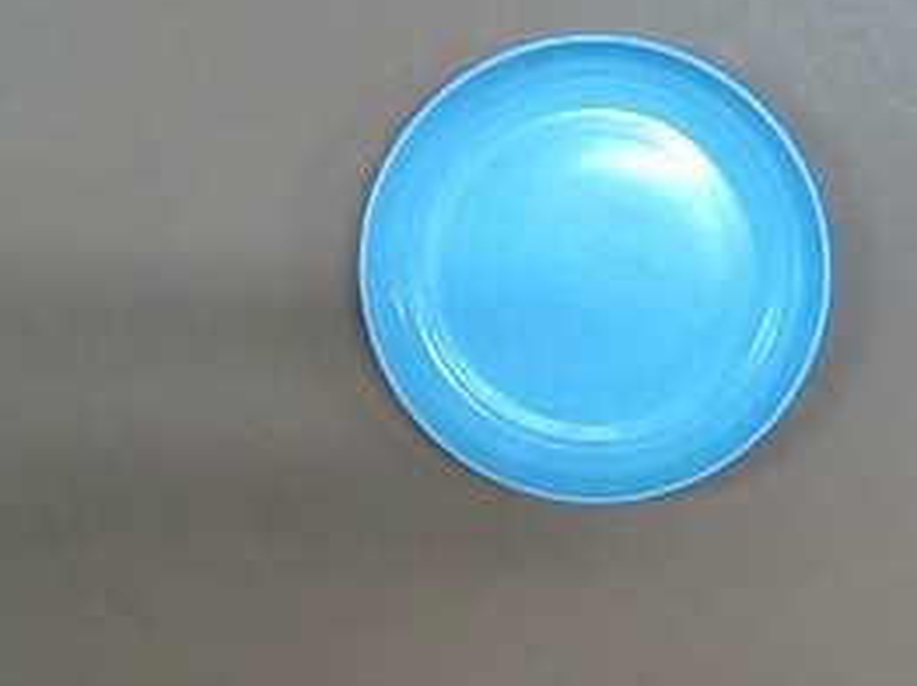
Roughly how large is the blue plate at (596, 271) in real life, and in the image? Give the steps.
Actual span ~ 19.8 cm
Edge pixels: (358, 269), (831, 269)
Apparent span = 831 - 358 = 473 px
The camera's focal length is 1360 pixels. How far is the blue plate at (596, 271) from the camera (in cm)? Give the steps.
Distance from the camera = focal length * actual span / apparent span = 1360 * 19.8 / 473 = 56.9 cm
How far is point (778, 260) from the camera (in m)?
0.58
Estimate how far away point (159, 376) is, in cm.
59.7
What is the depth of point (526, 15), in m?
0.57
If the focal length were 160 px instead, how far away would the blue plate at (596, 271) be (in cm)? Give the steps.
Distance from the camera = focal length * actual span / apparent span = 160 * 19.8 / 473 = 6.7 cm
